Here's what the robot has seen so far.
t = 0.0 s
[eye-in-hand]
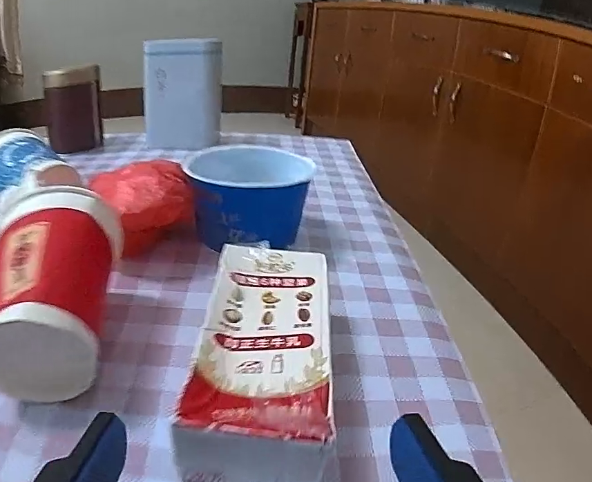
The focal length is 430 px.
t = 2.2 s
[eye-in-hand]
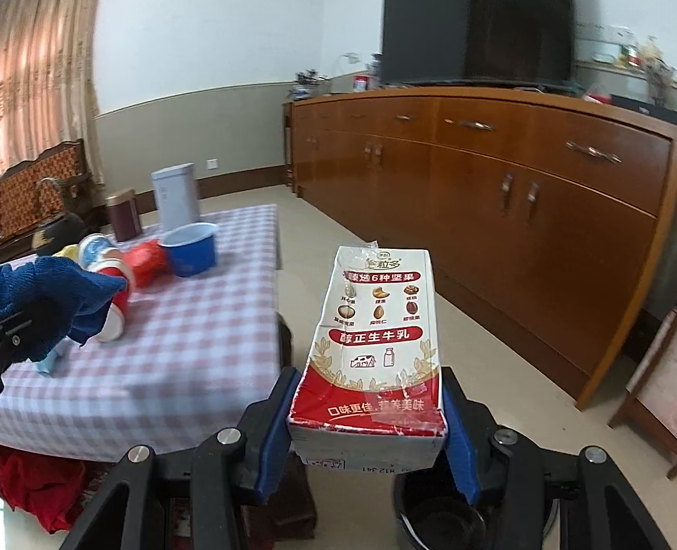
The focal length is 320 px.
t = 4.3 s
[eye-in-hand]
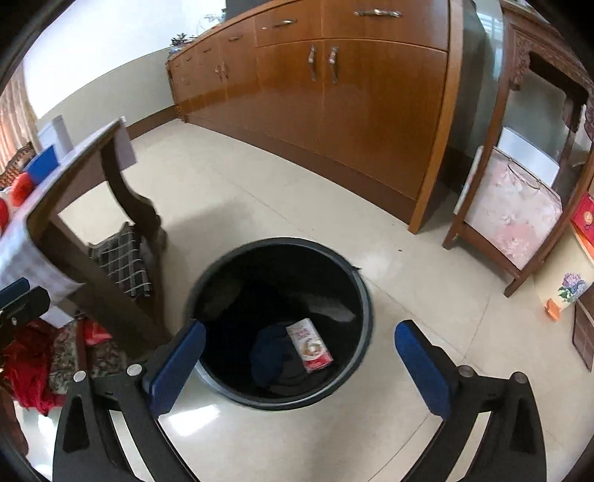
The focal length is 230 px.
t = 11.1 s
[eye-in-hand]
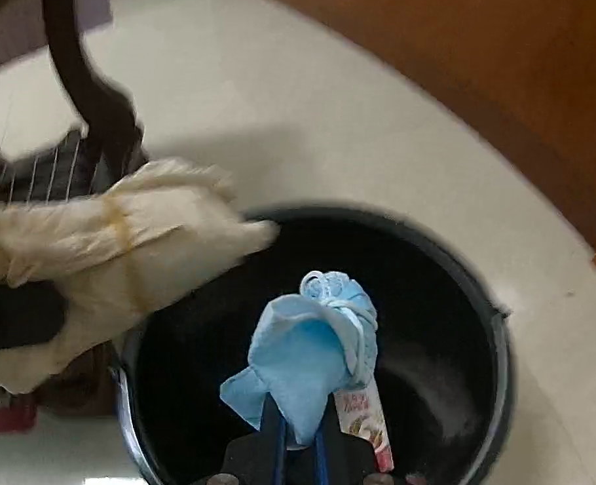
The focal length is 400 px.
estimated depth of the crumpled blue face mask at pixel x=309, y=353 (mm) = 106
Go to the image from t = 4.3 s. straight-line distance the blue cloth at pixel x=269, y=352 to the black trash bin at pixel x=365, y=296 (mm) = 247
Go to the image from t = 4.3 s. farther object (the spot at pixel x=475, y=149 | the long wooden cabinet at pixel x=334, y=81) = spot at pixel x=475, y=149
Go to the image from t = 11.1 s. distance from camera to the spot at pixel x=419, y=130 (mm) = 770
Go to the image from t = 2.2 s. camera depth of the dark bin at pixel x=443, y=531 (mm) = 403
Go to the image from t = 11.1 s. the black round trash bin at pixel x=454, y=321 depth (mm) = 266
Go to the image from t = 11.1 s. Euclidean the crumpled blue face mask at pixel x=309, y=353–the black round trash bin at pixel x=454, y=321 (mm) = 194
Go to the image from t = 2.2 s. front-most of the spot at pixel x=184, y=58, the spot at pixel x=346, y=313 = spot at pixel x=346, y=313
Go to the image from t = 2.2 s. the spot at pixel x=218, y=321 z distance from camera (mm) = 312
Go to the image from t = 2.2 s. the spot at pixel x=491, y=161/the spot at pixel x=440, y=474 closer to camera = spot at pixel x=440, y=474
